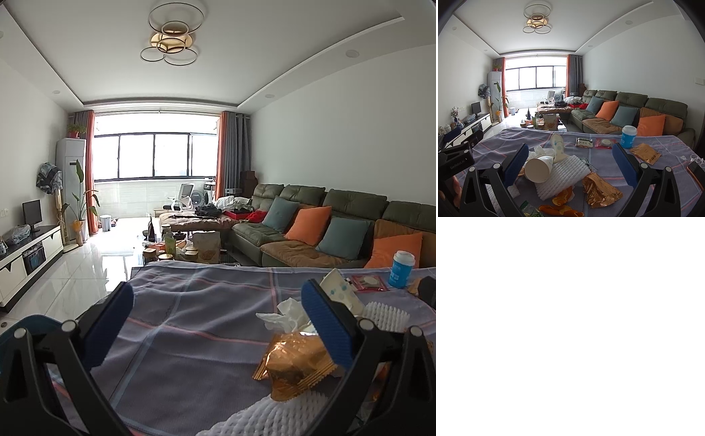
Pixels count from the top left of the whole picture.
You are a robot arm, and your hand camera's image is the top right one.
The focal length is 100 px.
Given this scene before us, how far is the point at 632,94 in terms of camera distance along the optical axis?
1520 millimetres

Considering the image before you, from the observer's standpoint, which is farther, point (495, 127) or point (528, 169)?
point (495, 127)

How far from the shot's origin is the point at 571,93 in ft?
12.234

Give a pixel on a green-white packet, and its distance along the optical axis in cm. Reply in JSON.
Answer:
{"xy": [583, 142], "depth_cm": 37.0}

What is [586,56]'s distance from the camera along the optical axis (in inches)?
133.75

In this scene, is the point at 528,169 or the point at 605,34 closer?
the point at 528,169

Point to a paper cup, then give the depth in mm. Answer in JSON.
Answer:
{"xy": [537, 168], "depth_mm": 171}

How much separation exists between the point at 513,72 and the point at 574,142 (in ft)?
17.064

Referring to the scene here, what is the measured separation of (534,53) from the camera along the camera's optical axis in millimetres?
3203

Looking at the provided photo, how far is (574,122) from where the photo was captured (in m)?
2.279

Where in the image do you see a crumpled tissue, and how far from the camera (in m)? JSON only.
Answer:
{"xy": [543, 150], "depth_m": 0.277}

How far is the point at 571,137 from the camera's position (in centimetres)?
41.5

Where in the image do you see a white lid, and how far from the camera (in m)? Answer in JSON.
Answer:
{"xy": [629, 129], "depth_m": 0.319}

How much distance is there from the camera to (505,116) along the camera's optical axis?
3307mm

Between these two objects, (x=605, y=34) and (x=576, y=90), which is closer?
(x=605, y=34)

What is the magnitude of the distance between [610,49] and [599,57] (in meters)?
0.584

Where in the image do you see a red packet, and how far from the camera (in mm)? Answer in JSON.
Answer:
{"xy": [603, 142], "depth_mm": 367}

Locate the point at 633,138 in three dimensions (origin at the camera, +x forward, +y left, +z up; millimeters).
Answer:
(311, -229, -86)

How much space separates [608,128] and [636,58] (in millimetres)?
1450

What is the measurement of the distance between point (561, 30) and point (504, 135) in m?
2.612

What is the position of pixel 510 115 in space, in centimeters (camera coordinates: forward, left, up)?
(361.3, 238.0, -2.7)

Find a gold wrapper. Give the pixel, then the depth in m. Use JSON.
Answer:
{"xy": [599, 190], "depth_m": 0.150}

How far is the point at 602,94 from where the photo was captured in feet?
7.698
